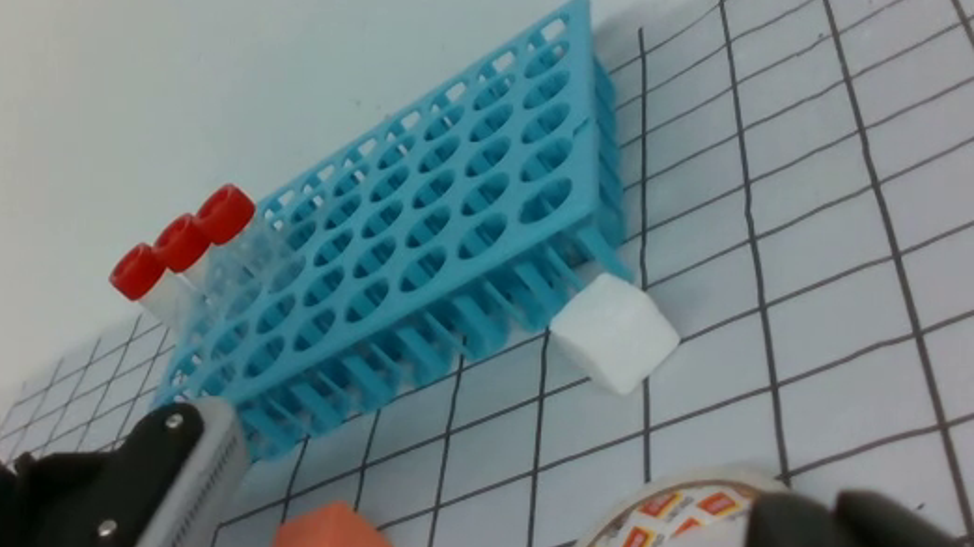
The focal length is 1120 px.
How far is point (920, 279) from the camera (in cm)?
34.9
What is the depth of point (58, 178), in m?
0.738
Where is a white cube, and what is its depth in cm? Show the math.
Position in the image: (611, 329)
Edge pixels: (576, 294), (651, 370)
Size in pixels = sqrt((651 - 576)^2 + (370 - 294)^2) = 107 px
Real size: about 3.7 cm
Distance from the camera = focal length * real size / size in pixels = 1120 * 3.7 / 107 = 38.7 cm
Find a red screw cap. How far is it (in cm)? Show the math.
Position in the image: (230, 210)
Edge pixels: (206, 233), (246, 194)
Size in pixels = sqrt((246 - 206)^2 + (233 - 194)^2) = 56 px
Real size: about 2.6 cm
Distance from the camera = focal length * real size / size in pixels = 1120 * 2.6 / 56 = 52.0 cm
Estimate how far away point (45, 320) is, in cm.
83.7
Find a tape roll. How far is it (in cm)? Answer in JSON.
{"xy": [685, 503], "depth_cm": 33.5}
